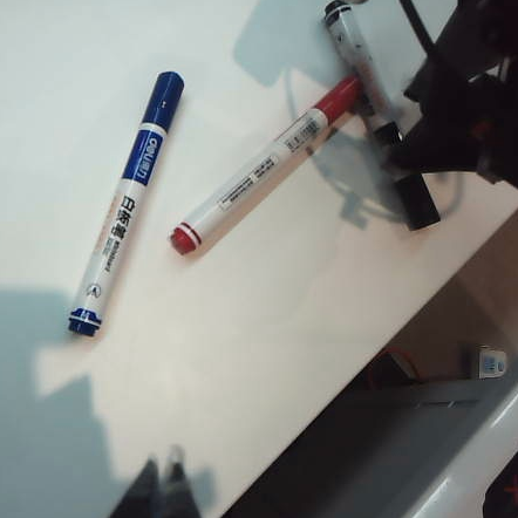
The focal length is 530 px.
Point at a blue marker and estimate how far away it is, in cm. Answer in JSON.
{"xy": [84, 320], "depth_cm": 25.1}
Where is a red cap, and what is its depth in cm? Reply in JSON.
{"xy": [338, 101], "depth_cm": 30.7}
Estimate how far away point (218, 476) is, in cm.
26.7
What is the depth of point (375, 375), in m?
1.033
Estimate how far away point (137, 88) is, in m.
0.293
